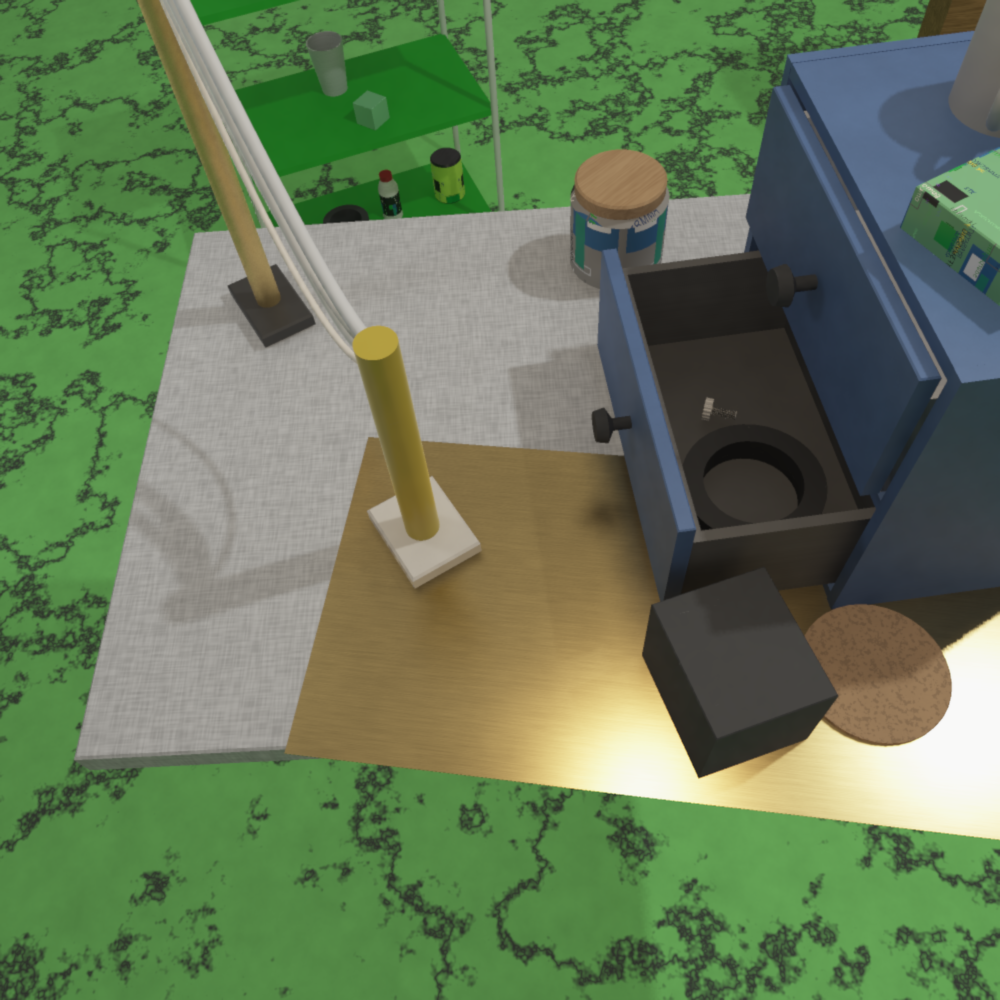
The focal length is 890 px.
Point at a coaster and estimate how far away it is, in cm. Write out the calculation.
Position in the image: (881, 674)
Edges: (866, 605), (898, 744)
Apparent span = √((898 - 866)² + (744 - 605)²) = 143 px
Real span ≈ 10.2 cm
Distance from the camera = focal length · real span / apparent span = 890 · 10.2 / 143 = 63.5 cm
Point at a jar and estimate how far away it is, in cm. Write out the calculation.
Position in the image: (617, 212)
Edges: (570, 219), (666, 219)
Apparent span = 666 - 570 = 96 px
Real span ≈ 8.5 cm
Distance from the camera = focal length · real span / apparent span = 890 · 8.5 / 96 = 78.8 cm
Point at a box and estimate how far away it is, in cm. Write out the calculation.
Position in the image: (735, 671)
Edges: (700, 588), (774, 750)
Apparent span = √((774 - 700)² + (750 - 588)²) = 178 px
Real span ≈ 11.8 cm
Distance from the camera = focal length · real span / apparent span = 890 · 11.8 / 178 = 59.0 cm
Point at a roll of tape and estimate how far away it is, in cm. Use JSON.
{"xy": [759, 449], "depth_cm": 70.8}
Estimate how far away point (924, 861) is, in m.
1.32
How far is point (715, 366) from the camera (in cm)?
77.6
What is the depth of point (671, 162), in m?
2.23
